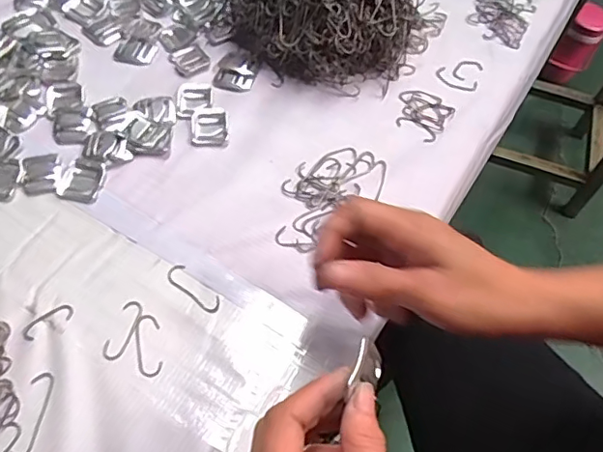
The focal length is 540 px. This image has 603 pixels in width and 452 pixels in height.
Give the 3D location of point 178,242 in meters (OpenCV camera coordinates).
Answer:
(-0.092, 0.013, 0.405)

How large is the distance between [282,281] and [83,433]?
161 millimetres

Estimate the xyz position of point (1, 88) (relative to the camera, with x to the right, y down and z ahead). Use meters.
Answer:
(-0.257, -0.118, 0.462)

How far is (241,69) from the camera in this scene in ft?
1.603

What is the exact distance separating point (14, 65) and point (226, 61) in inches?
7.34

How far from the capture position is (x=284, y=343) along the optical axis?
0.371 meters

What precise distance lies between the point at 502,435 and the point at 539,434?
0.097 feet

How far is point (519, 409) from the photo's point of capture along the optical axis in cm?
45.0

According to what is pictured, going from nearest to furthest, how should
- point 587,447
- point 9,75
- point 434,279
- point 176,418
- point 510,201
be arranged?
point 434,279, point 176,418, point 587,447, point 9,75, point 510,201

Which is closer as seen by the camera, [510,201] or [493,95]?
[493,95]

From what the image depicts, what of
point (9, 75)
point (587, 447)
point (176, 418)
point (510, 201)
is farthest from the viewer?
point (510, 201)

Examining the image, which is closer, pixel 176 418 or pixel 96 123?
pixel 176 418

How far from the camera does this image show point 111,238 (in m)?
0.404

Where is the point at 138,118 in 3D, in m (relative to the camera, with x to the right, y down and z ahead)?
(-0.137, -0.091, 0.455)

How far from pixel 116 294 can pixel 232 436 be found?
12.9 cm

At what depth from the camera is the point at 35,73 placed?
476 millimetres

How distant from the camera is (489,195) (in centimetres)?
144.1

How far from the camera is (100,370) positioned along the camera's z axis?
35.5 cm

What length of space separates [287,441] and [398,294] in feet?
0.317

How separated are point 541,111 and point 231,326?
1454mm

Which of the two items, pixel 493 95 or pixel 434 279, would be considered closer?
pixel 434 279

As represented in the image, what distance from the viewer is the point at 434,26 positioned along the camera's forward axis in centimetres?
54.2

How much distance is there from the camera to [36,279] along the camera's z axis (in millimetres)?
383
